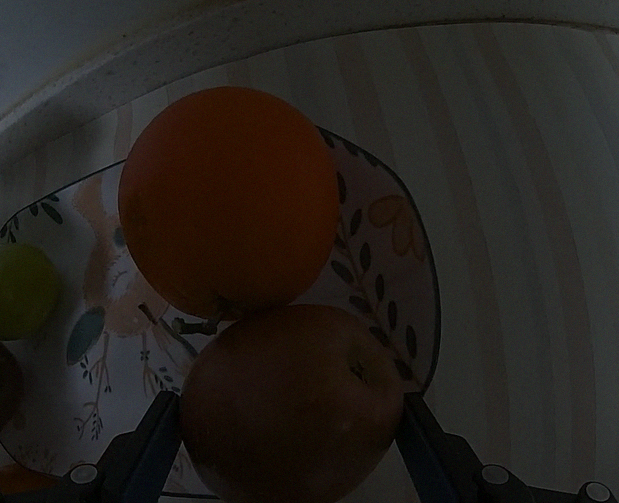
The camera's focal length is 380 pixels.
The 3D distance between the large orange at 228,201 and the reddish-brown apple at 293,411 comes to 0.056 m.
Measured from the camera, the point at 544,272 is 0.147 m away.
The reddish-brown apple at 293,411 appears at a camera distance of 0.086 m.
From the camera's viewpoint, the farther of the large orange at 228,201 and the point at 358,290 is the point at 358,290.
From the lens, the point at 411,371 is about 0.126 m away.
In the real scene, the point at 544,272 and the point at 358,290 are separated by 0.086 m, point to point.
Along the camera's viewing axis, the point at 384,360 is 0.103 m out.
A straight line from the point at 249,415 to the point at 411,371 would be 0.065 m long.
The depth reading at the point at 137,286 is 0.174 m.
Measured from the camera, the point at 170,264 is 0.101 m away.
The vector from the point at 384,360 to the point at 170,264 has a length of 0.066 m.
